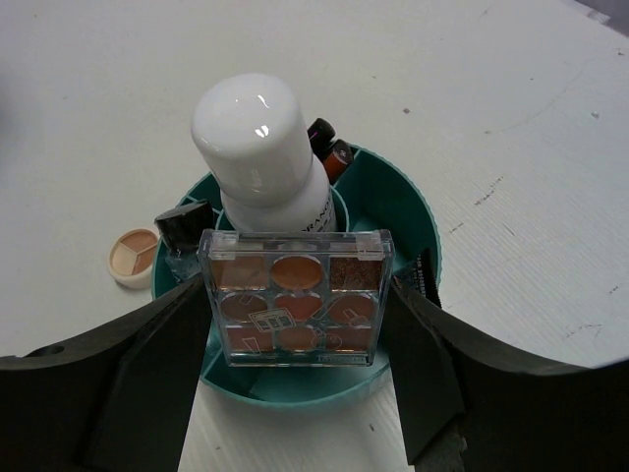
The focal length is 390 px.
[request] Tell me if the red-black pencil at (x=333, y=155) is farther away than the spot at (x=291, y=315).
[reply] Yes
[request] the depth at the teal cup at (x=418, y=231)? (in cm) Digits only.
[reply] 22.0
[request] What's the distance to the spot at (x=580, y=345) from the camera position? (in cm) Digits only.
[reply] 24.4
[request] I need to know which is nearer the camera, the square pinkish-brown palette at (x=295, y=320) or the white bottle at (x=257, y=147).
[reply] white bottle
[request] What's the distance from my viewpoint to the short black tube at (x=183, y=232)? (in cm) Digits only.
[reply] 19.6
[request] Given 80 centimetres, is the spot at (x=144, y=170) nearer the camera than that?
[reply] Yes
